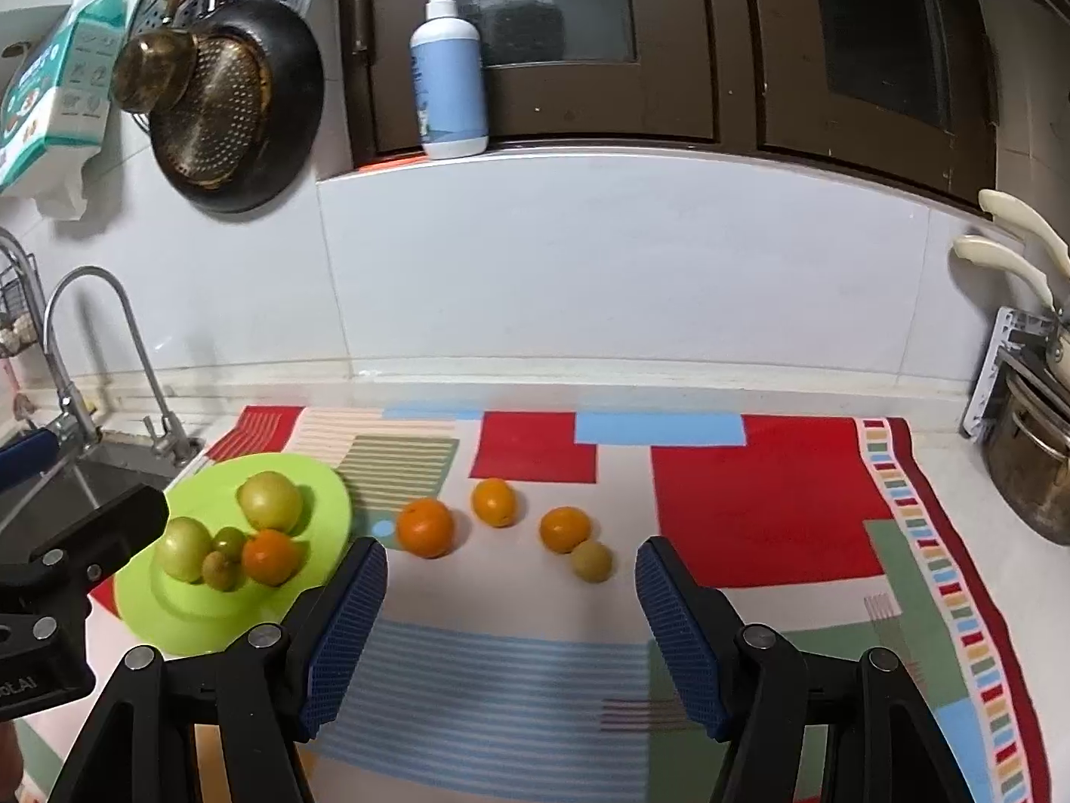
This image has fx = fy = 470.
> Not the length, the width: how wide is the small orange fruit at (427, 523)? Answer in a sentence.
It's about 4.1 cm across.
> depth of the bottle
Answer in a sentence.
The depth is 30.7 cm.
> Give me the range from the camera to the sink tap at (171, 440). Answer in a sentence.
It's roughly 43.7 cm from the lens.
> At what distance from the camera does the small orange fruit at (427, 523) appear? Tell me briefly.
Approximately 30.1 cm.
